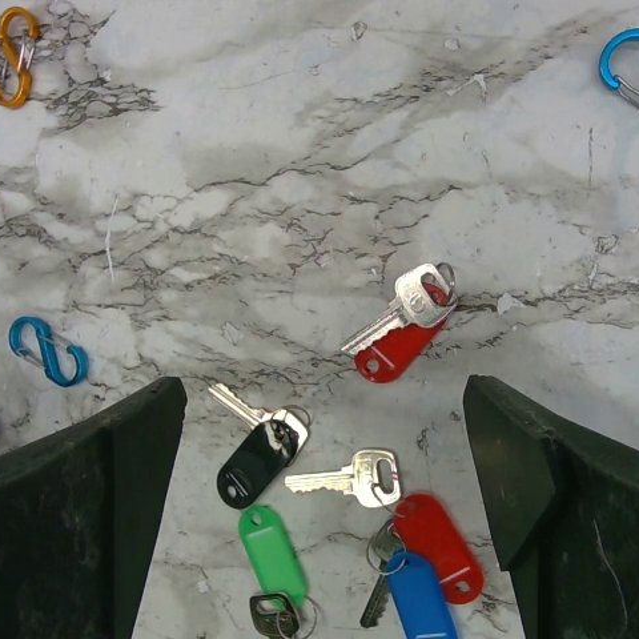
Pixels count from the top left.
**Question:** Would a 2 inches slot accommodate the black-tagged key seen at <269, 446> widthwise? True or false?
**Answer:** True

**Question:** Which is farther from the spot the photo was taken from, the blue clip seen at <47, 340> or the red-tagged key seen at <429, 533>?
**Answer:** The blue clip

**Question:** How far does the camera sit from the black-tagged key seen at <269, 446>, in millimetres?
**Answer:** 234 millimetres

